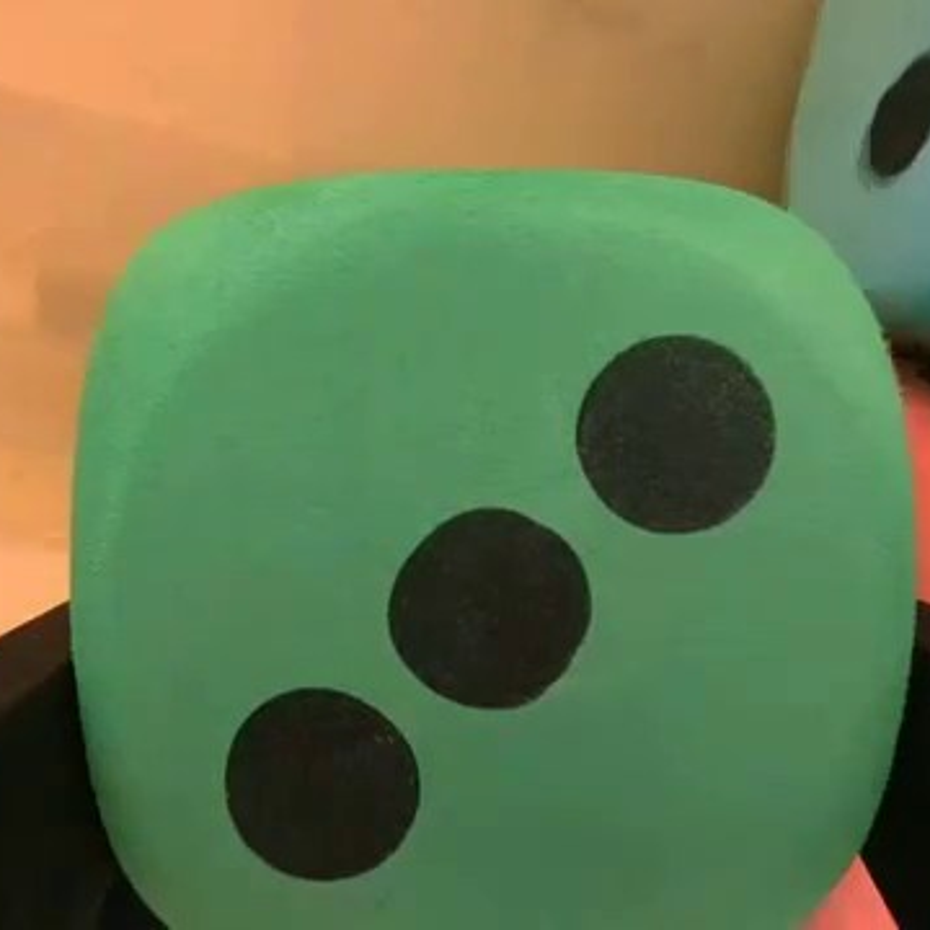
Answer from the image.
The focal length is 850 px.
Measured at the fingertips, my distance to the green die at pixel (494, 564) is 4.2 cm.
